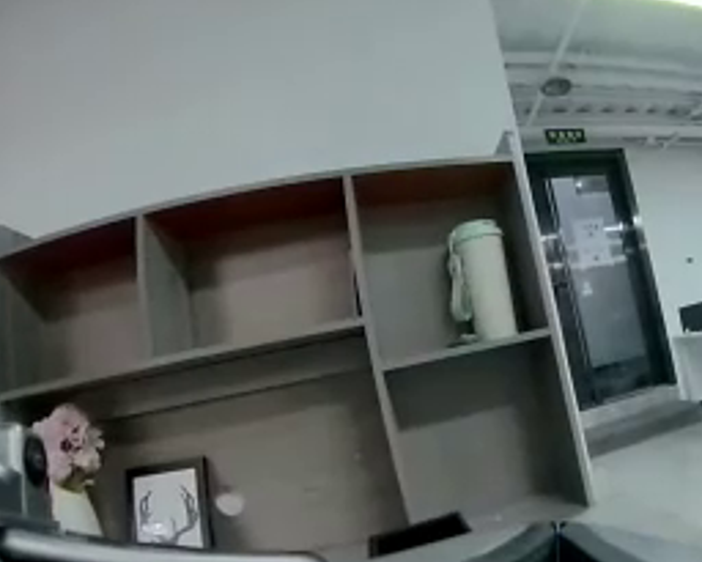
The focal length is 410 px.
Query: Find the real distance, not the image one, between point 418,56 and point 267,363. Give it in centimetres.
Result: 62.6cm
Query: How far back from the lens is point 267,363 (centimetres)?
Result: 69.3cm
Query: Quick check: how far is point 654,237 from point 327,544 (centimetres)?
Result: 365.4cm
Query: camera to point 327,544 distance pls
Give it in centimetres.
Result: 64.1cm
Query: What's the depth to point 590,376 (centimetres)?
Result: 296.2cm
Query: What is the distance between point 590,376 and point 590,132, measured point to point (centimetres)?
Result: 214.3cm
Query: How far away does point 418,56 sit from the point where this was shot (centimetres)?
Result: 79.5cm
